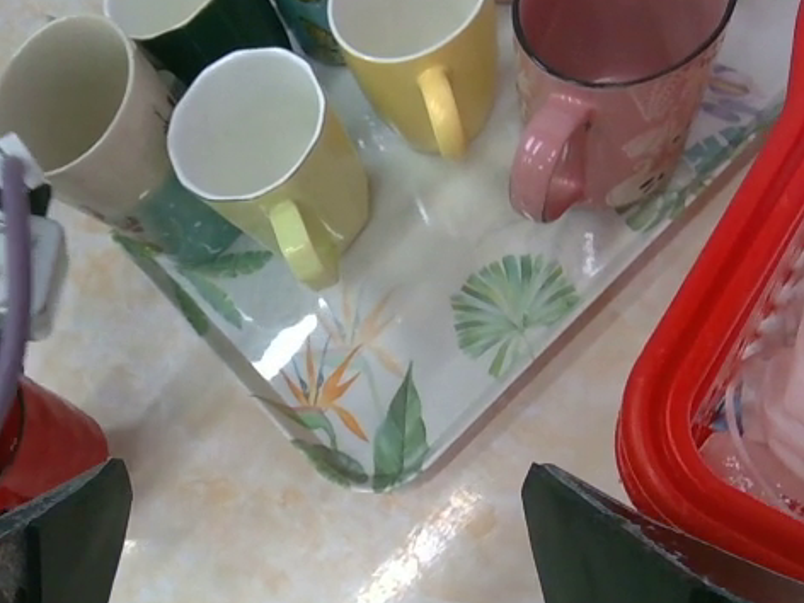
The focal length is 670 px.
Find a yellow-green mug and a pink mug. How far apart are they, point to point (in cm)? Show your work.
Yellow-green mug: at (259, 145), depth: about 33.8 cm
Pink mug: at (619, 50), depth: about 31.3 cm
Offset across the image: about 17.7 cm
Depth offset = 33.8 - 31.3 = 2.5 cm
Straight-line distance = sqrt(offset across the image^2 + depth offset^2) = sqrt(17.7^2 + 2.5^2) = 17.9 cm
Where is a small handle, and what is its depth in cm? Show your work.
Pixel: (436, 89)
Opposite edges: (429, 69), (457, 159)
Size in the image = sqrt((457 - 429)^2 + (159 - 69)^2) = 94 px
Actual size: about 4.3 cm
Depth = focal length * actual size / size in the image = 670 * 4.3 / 94 = 30.6 cm
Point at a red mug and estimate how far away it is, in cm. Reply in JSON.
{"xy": [46, 443], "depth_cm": 34.9}
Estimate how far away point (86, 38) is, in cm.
34.8
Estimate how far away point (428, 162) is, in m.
0.41
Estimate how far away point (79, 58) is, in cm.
35.9
